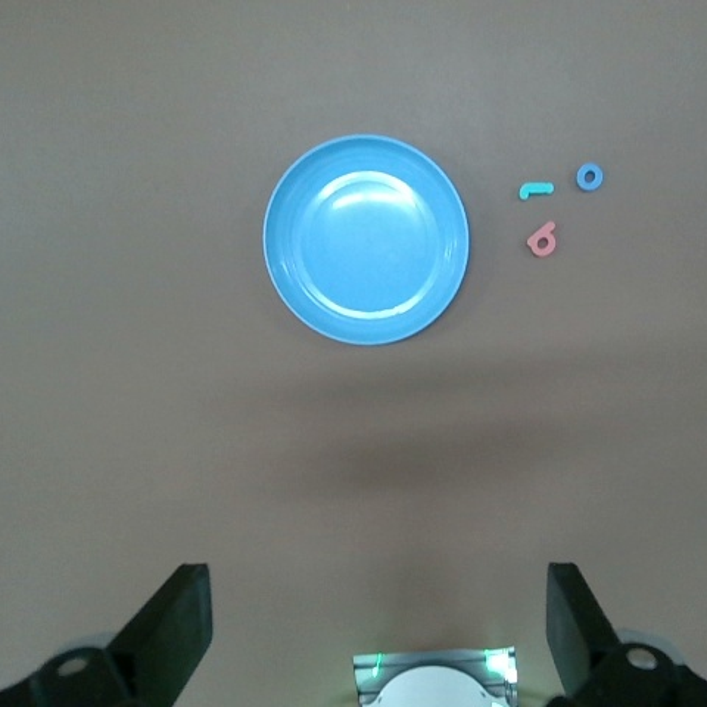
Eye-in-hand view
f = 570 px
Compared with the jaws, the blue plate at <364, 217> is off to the left.
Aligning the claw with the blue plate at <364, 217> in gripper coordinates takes 0.042 m to the left and 0.167 m up.
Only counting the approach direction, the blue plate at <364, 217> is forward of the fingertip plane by 0.412 m.
